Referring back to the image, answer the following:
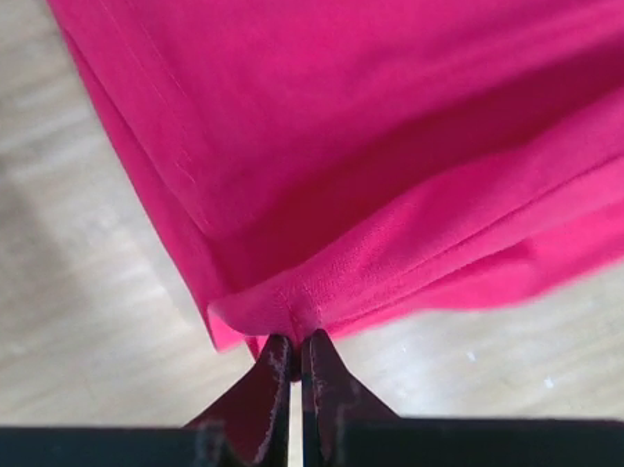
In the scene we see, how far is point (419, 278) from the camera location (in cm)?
21.9

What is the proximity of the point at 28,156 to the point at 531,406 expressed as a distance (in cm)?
28.1

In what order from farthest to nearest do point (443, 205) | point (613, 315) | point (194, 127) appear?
point (613, 315), point (443, 205), point (194, 127)

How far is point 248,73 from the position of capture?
0.183 m

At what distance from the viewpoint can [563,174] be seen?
21.6cm

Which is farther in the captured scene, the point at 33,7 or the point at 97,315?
the point at 97,315

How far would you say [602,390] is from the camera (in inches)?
12.19

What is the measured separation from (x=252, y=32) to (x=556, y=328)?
0.684 ft

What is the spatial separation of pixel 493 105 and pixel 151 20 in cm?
12.4

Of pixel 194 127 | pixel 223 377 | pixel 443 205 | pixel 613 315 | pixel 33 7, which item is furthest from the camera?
pixel 613 315

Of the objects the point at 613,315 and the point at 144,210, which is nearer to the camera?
the point at 144,210

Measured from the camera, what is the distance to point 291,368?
0.357ft

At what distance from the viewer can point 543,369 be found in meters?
0.289

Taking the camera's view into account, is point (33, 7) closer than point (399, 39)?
Yes

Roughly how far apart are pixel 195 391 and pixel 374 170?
0.131m

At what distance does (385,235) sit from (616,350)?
0.598 feet

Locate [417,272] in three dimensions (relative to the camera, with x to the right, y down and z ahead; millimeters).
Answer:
(42, 16, 217)

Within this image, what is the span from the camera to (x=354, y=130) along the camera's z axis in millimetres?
200

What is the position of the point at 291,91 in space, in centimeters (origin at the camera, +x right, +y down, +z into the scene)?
(-0.7, -4.8, 18.9)

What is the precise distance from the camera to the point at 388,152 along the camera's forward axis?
0.205 m

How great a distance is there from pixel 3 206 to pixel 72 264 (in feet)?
0.103

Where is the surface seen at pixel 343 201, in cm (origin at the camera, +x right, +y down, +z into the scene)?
(1.2, -1.2, 20.6)

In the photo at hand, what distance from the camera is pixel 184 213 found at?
200mm
